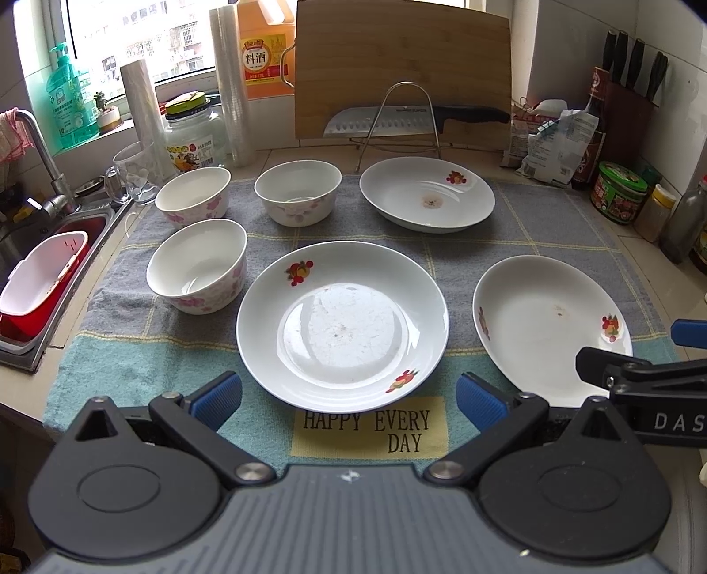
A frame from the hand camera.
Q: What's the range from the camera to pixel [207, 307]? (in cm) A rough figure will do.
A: 29 centimetres.
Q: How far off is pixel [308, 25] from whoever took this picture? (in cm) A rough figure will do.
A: 39 centimetres.
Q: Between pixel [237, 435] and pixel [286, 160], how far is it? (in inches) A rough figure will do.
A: 18 inches.
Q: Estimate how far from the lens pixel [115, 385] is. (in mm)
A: 259 millimetres.
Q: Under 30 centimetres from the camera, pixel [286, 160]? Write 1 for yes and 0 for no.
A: 0
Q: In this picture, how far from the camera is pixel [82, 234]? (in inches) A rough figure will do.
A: 17 inches.
